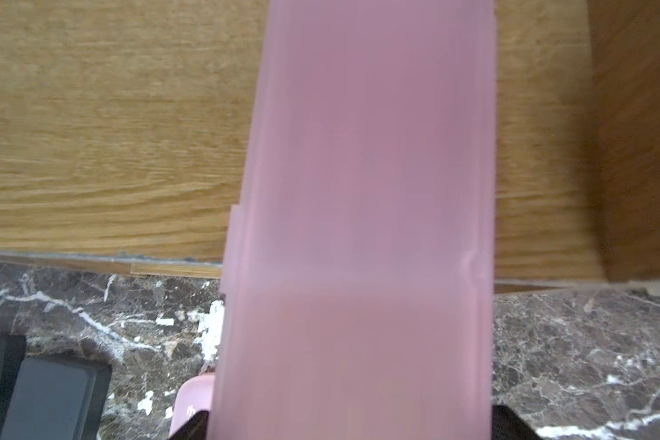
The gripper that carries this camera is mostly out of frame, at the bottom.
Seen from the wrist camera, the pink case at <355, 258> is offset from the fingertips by 0.002m left.
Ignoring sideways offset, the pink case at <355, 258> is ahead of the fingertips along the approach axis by 0.014m.
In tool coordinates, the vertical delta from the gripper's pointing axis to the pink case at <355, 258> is 0.047m up.
